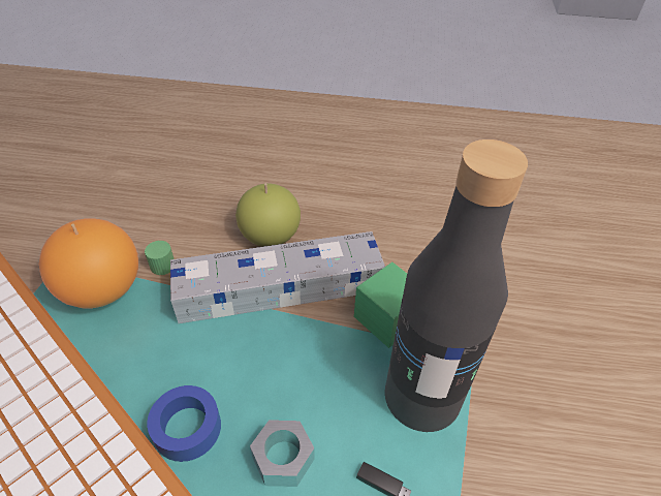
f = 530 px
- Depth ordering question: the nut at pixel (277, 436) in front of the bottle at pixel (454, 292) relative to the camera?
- no
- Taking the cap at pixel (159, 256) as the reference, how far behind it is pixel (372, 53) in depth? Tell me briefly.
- Looks like 206.1 cm.
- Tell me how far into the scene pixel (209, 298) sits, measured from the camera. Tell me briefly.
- 44.3 cm.
